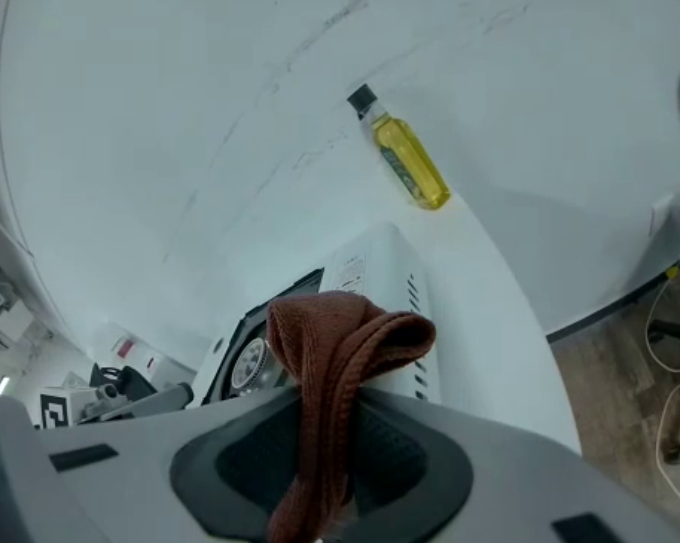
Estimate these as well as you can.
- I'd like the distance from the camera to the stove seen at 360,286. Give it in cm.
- 19.0 cm.
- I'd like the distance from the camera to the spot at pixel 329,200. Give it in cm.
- 42.3 cm.
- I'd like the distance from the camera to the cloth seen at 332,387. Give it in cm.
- 8.9 cm.
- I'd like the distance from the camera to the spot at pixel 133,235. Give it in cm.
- 54.0 cm.
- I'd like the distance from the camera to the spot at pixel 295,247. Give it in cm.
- 50.9 cm.
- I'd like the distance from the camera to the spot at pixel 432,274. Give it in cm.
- 26.1 cm.
